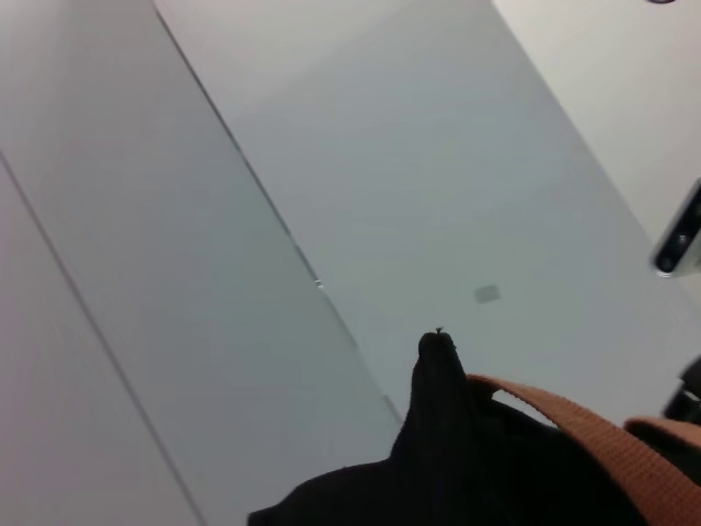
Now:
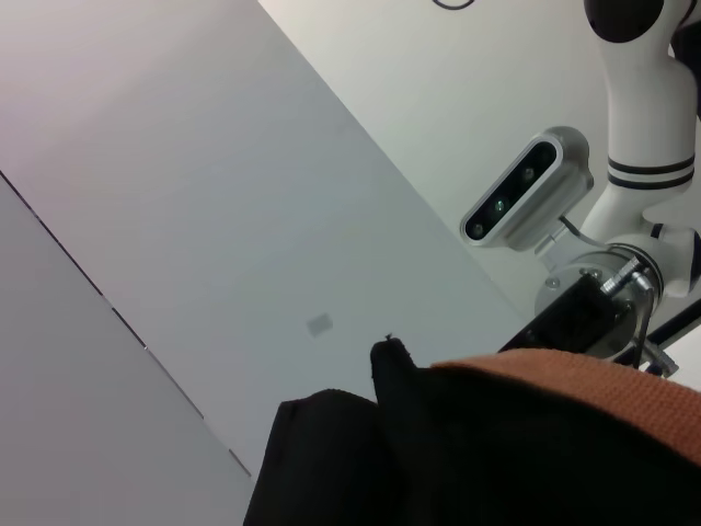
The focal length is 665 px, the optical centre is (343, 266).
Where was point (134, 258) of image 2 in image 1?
[322, 206]
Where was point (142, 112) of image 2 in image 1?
[349, 71]
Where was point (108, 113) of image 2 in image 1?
[318, 69]
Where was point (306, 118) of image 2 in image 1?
[504, 89]
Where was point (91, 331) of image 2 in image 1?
[278, 266]
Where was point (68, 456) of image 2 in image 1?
[252, 369]
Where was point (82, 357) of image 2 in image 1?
[269, 288]
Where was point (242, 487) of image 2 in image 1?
[391, 430]
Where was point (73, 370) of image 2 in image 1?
[262, 298]
